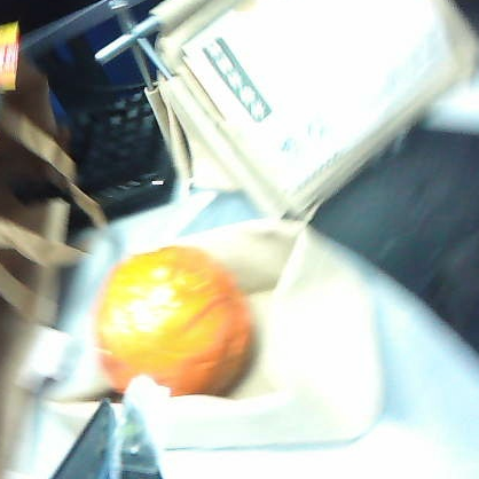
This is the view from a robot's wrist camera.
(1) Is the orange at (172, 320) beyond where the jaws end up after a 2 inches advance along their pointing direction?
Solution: Yes.
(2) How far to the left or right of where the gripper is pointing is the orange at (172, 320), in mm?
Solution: 10 millimeters right.
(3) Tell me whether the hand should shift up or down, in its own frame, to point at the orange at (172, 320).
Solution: Down.
